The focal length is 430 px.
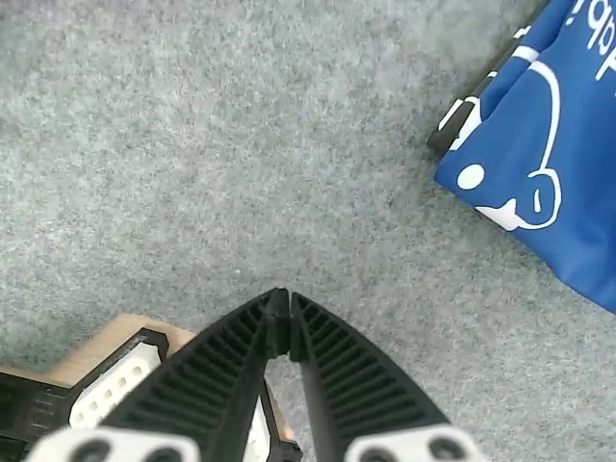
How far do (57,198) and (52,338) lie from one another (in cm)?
7.9

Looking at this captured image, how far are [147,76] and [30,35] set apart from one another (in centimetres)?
5.3

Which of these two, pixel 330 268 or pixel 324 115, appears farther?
pixel 330 268

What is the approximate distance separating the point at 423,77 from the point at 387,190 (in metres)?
0.056

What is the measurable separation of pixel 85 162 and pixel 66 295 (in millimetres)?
73

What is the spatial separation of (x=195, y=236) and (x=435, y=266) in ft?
0.423

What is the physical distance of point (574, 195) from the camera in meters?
0.198

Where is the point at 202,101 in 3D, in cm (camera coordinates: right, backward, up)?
(-5.4, -20.4, 6.1)

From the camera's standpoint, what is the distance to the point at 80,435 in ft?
0.236

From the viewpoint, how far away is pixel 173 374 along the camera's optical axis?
9.3cm

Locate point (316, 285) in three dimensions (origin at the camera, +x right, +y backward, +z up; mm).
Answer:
(-1, -235, -29)

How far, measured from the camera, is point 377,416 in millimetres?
84

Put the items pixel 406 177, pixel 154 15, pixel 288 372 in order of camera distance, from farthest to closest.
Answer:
1. pixel 288 372
2. pixel 406 177
3. pixel 154 15

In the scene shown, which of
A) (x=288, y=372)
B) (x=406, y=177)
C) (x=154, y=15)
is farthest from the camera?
(x=288, y=372)

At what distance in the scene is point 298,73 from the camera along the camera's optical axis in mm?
203

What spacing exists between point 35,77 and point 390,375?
20.3 cm

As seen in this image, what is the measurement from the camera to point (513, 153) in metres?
0.185

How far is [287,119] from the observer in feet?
0.687

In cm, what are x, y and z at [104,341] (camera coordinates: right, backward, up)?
(-11.8, -24.2, -6.1)

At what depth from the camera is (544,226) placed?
19.8cm

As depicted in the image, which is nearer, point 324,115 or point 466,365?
point 324,115

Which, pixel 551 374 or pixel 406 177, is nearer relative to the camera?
pixel 406 177

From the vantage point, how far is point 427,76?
20.7cm
